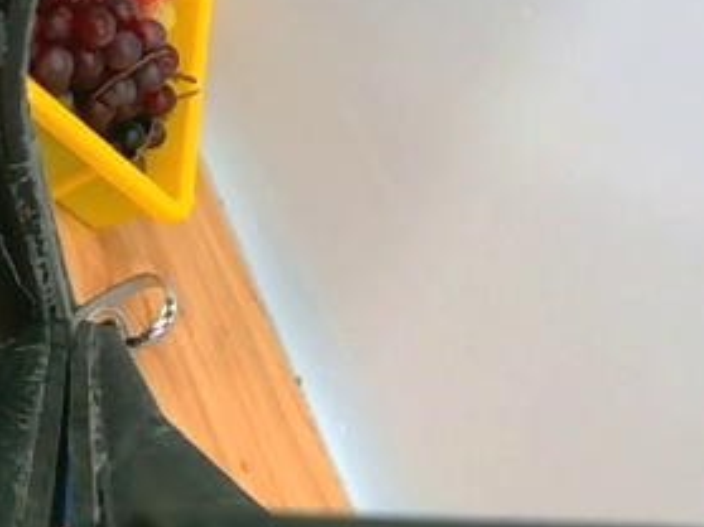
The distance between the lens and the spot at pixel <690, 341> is 0.71 m.
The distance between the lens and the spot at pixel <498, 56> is 0.72 m.
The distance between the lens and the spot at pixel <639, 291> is 0.72 m.
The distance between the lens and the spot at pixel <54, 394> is 0.11 m.
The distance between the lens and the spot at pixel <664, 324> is 0.72 m.
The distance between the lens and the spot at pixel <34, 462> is 0.09 m.
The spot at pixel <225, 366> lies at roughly 0.71 m from the camera.
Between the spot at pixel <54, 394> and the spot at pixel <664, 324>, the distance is 0.64 m.
